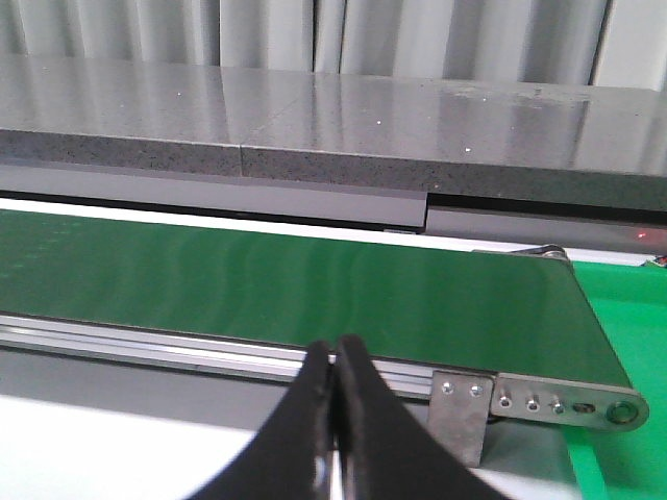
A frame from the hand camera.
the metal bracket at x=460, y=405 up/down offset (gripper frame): Down: 12.5cm
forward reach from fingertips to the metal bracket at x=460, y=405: 14.8cm
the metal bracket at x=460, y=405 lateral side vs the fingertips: Right
